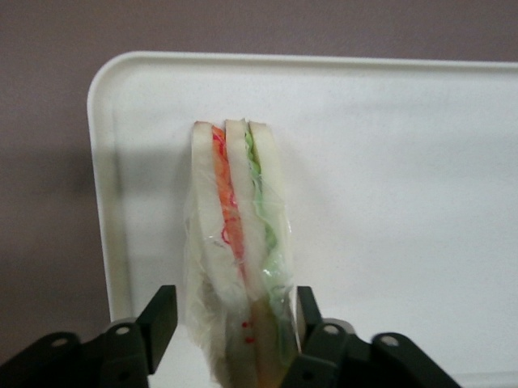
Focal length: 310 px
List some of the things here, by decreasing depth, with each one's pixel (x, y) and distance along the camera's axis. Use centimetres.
1. white plastic tray: [401, 176]; 22.2 cm
2. wrapped sandwich: [239, 273]; 14.0 cm

